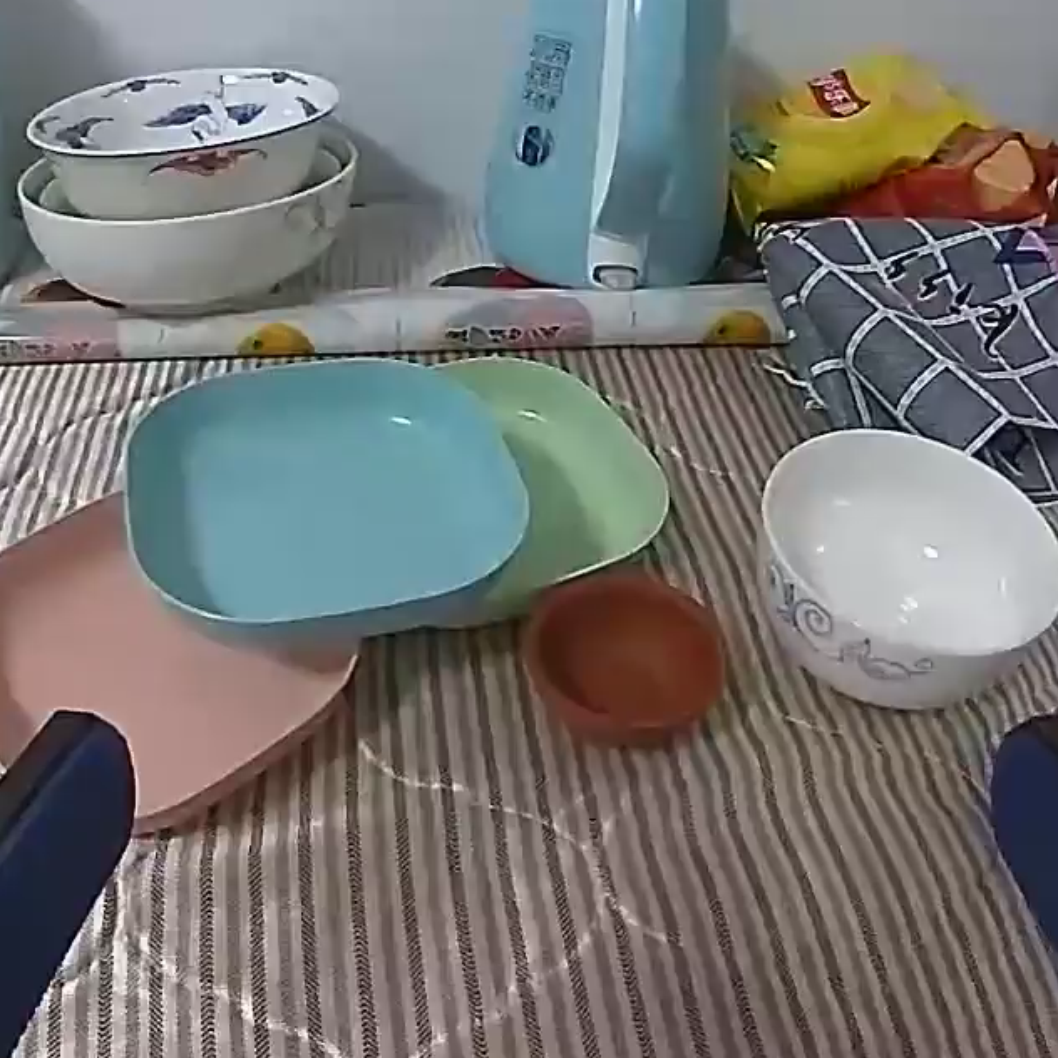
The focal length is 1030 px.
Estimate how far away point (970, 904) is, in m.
0.304
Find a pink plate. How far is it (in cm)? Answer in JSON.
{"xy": [57, 621], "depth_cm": 35.8}
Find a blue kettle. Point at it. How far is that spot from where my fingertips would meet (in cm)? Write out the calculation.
Where the fingertips would meet: pixel (565, 699), depth ~ 13.1 cm
Blue kettle: pixel (615, 129), depth ~ 51.4 cm
Forward = object depth - fingertip depth = 51.4 - 13.1 = 38.3 cm
Right of the fingertips ~ 2.5 cm
Down from the fingertips ~ -18.9 cm
Distance = sqrt(forward**2 + right**2 + down**2) = sqrt(38.3**2 + 2.5**2 + (-18.9)**2) = 42.8 cm
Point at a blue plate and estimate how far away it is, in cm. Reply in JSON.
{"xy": [317, 501], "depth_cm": 38.7}
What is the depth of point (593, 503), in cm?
44.7
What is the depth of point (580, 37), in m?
0.516
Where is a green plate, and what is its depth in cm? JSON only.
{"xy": [596, 493], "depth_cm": 44.9}
